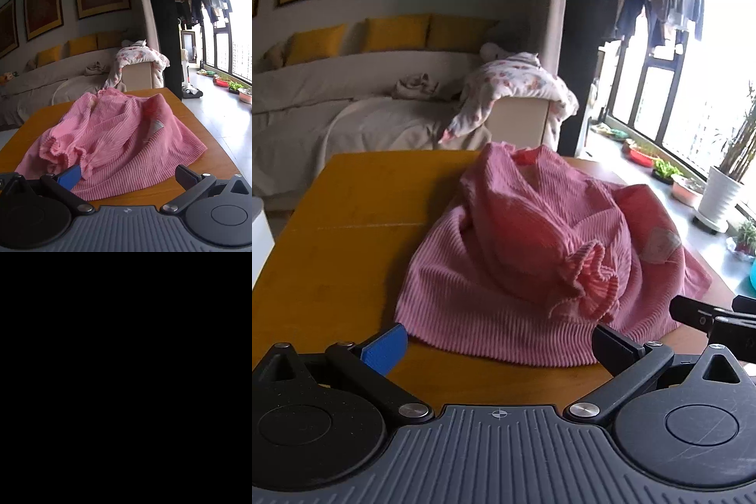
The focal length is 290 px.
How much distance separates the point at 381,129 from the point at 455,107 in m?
0.329

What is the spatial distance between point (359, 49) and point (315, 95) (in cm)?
39.2

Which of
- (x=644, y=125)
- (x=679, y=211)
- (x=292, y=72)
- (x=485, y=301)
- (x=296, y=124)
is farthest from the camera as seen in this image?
(x=644, y=125)

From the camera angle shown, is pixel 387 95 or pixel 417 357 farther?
pixel 387 95

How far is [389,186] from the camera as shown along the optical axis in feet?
1.332

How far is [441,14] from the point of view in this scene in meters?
1.279

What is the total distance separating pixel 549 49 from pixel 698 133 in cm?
199.6

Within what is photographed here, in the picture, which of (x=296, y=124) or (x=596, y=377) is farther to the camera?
(x=296, y=124)

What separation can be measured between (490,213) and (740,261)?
6.813 feet

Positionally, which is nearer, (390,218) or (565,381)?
(565,381)

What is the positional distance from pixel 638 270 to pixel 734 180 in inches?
76.07

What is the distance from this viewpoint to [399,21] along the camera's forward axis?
123.5 cm

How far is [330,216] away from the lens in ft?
1.085

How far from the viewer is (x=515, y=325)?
0.234m

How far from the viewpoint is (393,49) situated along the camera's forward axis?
131.0 cm

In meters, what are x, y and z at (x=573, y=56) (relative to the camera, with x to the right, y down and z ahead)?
(0.370, -1.032, 1.249)

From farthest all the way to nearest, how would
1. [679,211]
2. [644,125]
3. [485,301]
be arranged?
[644,125]
[679,211]
[485,301]

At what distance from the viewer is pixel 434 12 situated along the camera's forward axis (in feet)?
4.202

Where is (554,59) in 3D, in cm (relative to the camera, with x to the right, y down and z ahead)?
(24.9, -92.5, 116.0)

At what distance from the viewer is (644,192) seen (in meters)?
0.388

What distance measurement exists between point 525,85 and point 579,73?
68.1 cm

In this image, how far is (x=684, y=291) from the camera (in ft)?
0.971

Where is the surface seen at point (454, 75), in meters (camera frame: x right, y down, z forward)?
(-0.267, -0.961, 1.351)
